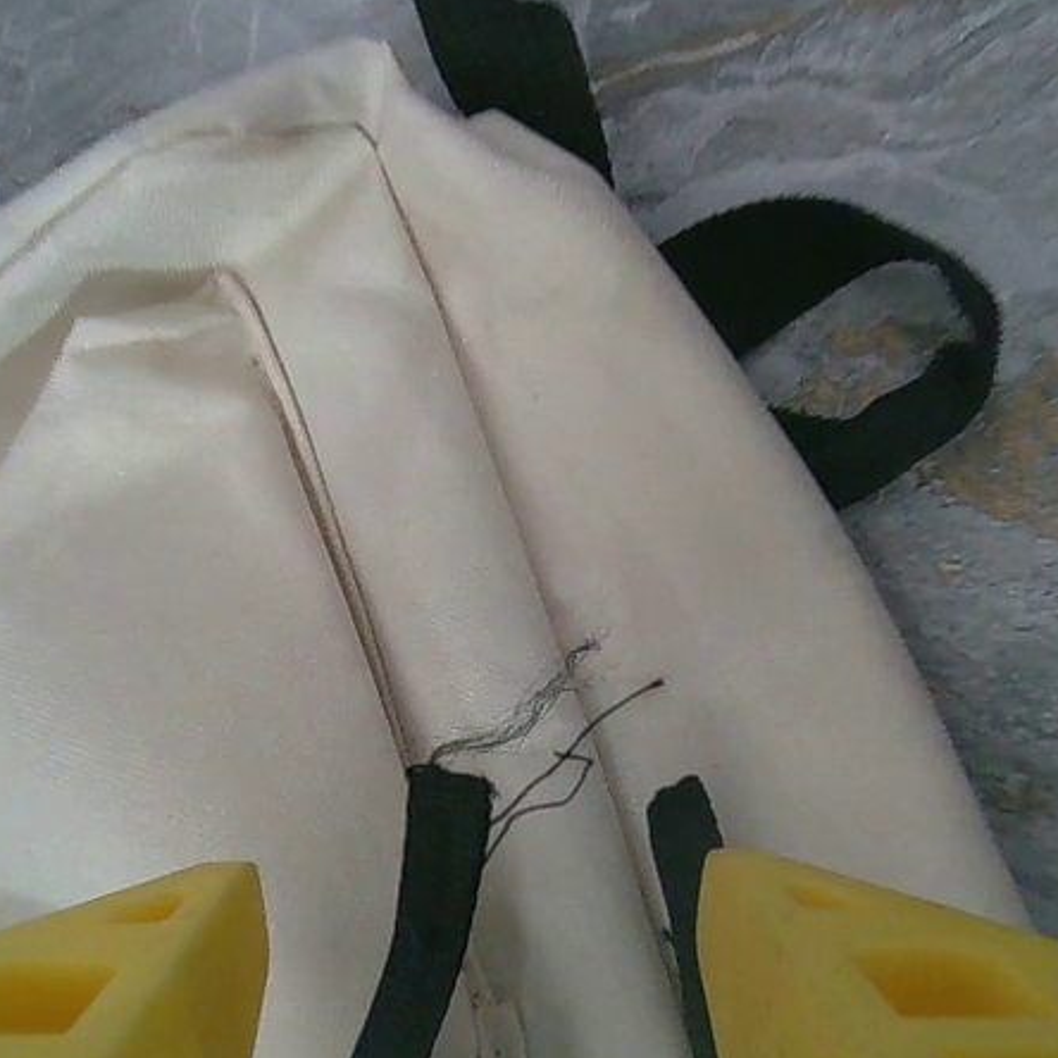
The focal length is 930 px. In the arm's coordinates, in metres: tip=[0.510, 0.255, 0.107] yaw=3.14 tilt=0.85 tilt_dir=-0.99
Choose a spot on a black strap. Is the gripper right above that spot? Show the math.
Black strap: pixel (685, 823)
Where the gripper would land: (645, 863)
Offset right in the image ≈ 0.006 m
Offset up in the image ≈ 0.005 m
Image right, in the arm's axes = (cos(yaw), sin(yaw)) = (cos(3.14), sin(3.14)) = (-1.000, 0.002)
Image up, in the arm's axes = (-sin(yaw), cos(yaw)) = (-0.002, -1.000)
Move = offset right × image right + offset up × image up = 0.006 × (-1.000, 0.002) + 0.005 × (-0.002, -1.000) = (-0.006, -0.005) m
Target = tip + move = (0.510, 0.255) + (-0.006, -0.005) = (0.504, 0.250) m
Length of the move = √((-0.006)² + (-0.005)²) = 0.008 m
Lined up (within 0.02 m)? 0.008 < 0.02, so yes
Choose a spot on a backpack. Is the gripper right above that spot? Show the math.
Backpack: pixel (303, 494)
Where the gripper would land: (645, 863)
Offset right in the image ≈ -0.058 m
Offset up in the image ≈ 0.061 m
Image right, in the arm's axes = (cos(yaw), sin(yaw)) = (cos(3.14), sin(3.14)) = (-1.000, 0.002)
Image up, in the arm's axes = (-sin(yaw), cos(yaw)) = (-0.002, -1.000)
Move = offset right × image right + offset up × image up = -0.058 × (-1.000, 0.002) + 0.061 × (-0.002, -1.000) = (0.058, -0.061) m
Target = tip + move = (0.510, 0.255) + (0.058, -0.061) = (0.568, 0.194) m
Length of the move = √(0.058² + (-0.061)²) = 0.084 m
Lined up (within 0.02 m)? 0.084 ≥ 0.02, so no
